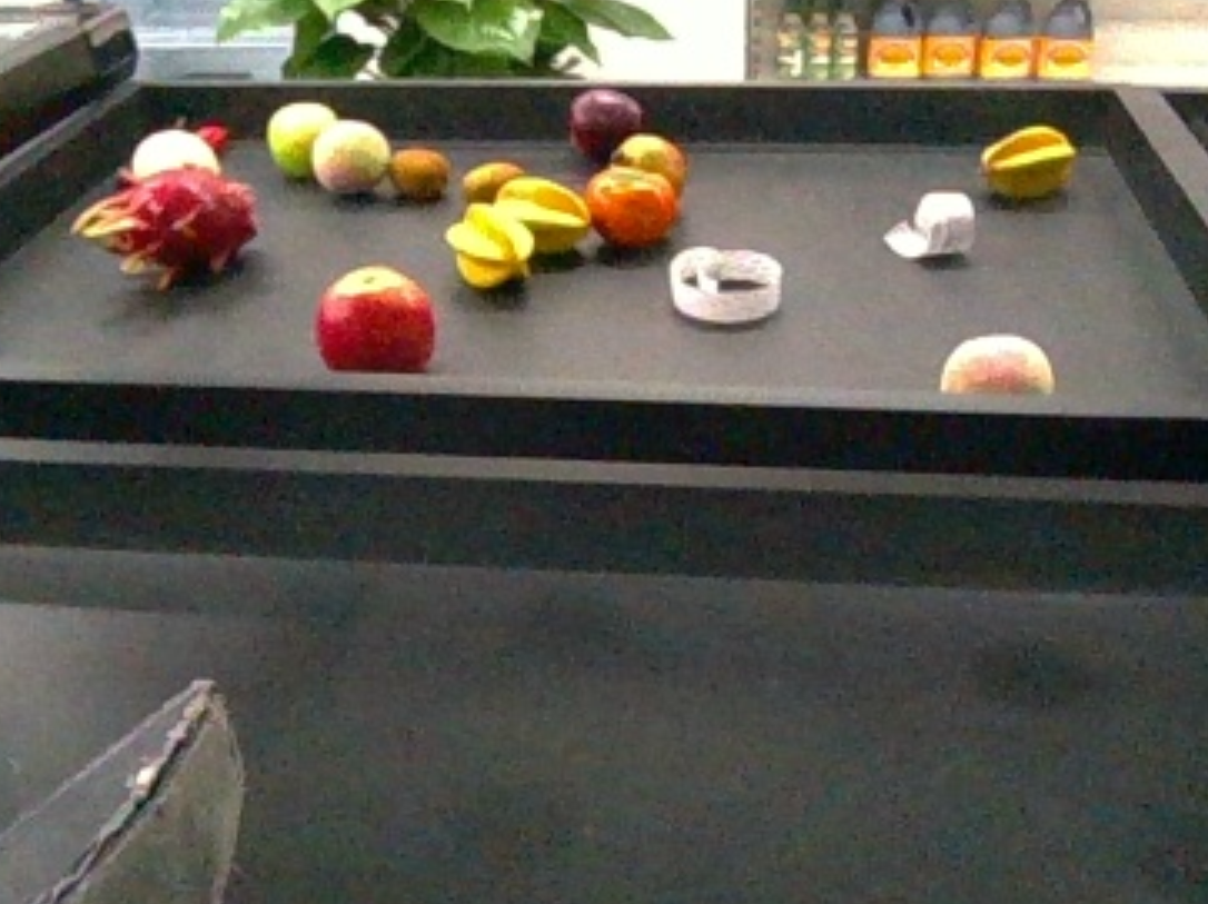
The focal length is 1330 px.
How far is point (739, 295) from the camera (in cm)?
112.8
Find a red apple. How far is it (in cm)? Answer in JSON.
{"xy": [378, 315], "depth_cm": 103.0}
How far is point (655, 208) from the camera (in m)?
1.251
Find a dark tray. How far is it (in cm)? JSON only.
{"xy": [785, 832], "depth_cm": 65.2}
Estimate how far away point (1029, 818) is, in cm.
65.4
